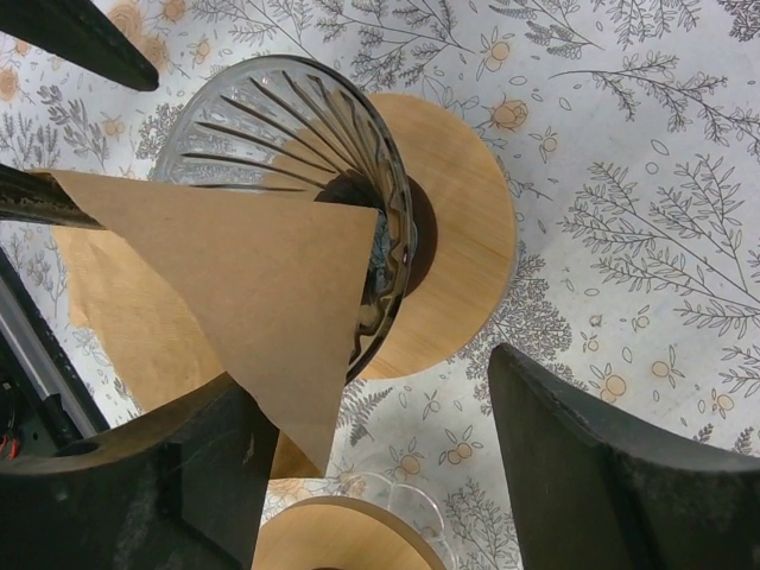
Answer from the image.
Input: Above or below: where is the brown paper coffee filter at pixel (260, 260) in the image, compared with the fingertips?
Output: above
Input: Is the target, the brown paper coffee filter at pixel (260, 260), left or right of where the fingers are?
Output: left
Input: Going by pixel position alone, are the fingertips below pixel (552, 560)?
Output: no
